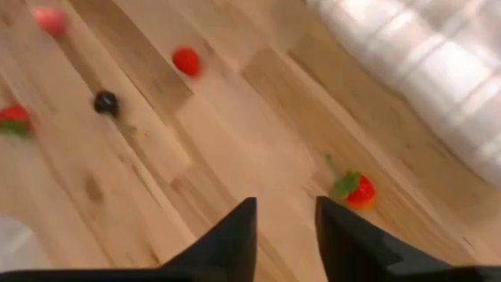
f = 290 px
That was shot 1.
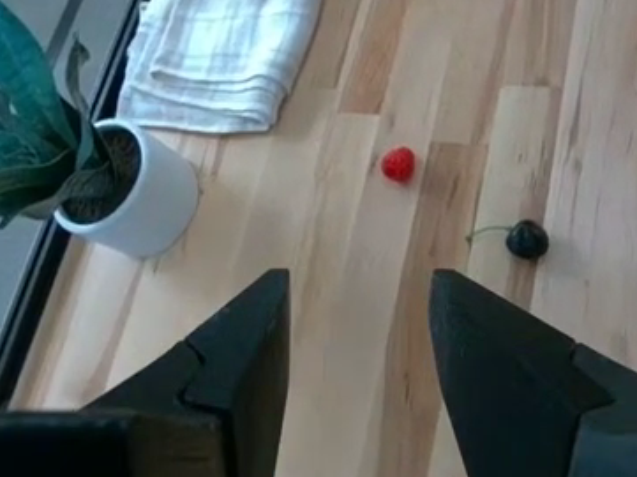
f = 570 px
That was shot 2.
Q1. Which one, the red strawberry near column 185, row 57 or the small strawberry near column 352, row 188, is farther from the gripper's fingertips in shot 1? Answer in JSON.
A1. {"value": "red strawberry"}

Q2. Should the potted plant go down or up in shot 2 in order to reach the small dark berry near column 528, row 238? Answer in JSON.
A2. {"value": "down"}

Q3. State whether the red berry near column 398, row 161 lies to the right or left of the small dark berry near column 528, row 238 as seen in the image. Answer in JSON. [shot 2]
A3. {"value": "left"}

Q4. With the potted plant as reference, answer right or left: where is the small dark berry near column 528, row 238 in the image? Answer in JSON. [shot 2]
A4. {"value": "right"}

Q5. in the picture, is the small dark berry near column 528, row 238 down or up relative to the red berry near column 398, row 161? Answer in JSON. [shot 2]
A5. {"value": "down"}

